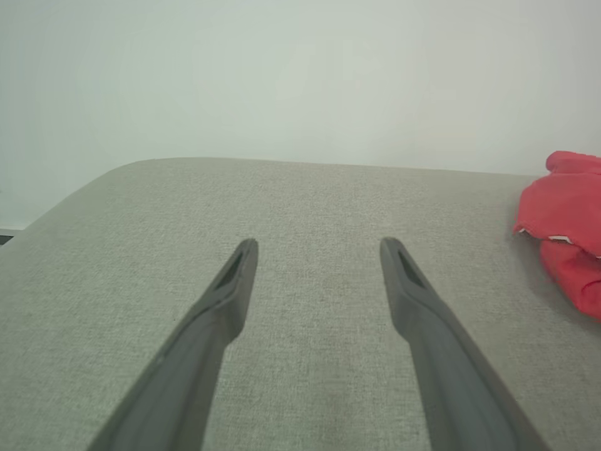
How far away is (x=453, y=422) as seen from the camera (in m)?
0.057

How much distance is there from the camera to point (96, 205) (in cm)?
35.2

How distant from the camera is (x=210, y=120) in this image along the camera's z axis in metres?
0.600

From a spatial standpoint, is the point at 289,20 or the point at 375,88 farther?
the point at 375,88

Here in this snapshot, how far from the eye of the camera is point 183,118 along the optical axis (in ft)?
1.969

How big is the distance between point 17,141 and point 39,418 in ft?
2.310

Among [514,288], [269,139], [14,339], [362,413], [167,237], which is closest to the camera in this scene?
[362,413]

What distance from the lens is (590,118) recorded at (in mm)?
546

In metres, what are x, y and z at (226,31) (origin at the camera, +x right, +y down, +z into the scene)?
(-0.124, -0.328, 0.525)

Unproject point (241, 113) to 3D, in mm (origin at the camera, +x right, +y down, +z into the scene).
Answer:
(-110, -213, 589)

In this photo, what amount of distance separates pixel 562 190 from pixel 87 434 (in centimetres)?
38.1

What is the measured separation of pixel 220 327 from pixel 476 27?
0.631 m

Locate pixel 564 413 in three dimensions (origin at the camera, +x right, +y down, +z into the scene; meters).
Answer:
(0.158, 0.113, 0.162)

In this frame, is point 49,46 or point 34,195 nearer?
point 49,46

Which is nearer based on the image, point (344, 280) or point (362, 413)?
point (362, 413)

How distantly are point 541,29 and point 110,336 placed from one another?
730 mm

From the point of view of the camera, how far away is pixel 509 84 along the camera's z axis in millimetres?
532

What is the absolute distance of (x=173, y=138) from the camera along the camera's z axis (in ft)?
2.034

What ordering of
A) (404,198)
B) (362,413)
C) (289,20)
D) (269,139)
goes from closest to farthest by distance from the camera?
1. (362,413)
2. (404,198)
3. (289,20)
4. (269,139)

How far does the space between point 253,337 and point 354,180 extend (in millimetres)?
256

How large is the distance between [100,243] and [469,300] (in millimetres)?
326

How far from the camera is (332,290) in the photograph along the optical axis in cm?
23.4

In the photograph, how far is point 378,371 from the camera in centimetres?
18.5
